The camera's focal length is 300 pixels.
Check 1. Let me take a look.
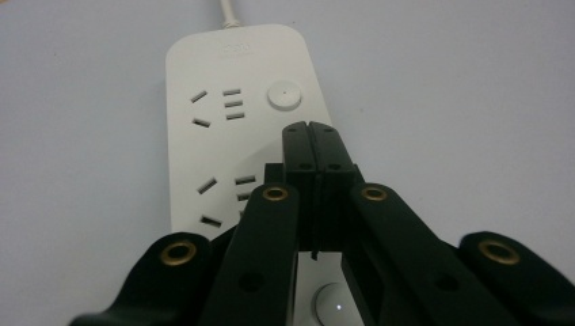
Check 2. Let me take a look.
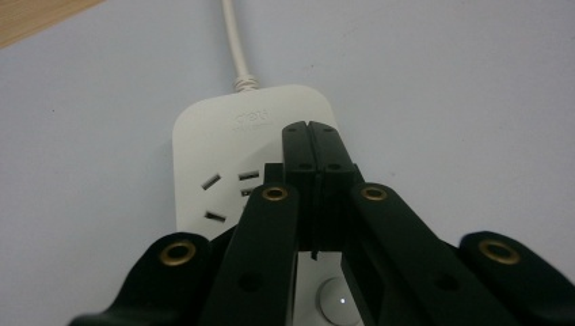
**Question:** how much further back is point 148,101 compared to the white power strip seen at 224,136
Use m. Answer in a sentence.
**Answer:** With the white power strip seen at 224,136 set to zero depth, point 148,101 sits at 0.046 meters.

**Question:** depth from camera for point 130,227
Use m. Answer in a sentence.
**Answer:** The estimated depth of point 130,227 from the camera is 0.134 meters.

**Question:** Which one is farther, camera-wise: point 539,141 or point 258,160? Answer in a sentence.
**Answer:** Checking point 539,141 against point 258,160, the farther from the camera turns out to be point 539,141.

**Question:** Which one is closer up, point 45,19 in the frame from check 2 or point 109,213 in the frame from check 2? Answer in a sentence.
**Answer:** Measured from the camera, the closer of point 45,19 in the frame from check 2 and point 109,213 in the frame from check 2 is point 109,213 in the frame from check 2.

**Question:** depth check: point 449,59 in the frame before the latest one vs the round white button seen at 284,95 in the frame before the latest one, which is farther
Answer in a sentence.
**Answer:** When point 449,59 in the frame before the latest one and the round white button seen at 284,95 in the frame before the latest one are compared by camera distance, the farther is point 449,59 in the frame before the latest one.

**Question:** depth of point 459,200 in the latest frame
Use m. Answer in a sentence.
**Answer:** Looking through the camera, point 459,200 in the latest frame is about 0.140 meters away.

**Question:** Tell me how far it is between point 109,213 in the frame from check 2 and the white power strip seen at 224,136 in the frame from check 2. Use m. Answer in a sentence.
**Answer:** In the real scene, point 109,213 in the frame from check 2 and the white power strip seen at 224,136 in the frame from check 2 are separated by 0.070 meters, point to point.

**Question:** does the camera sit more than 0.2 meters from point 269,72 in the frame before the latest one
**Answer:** No.

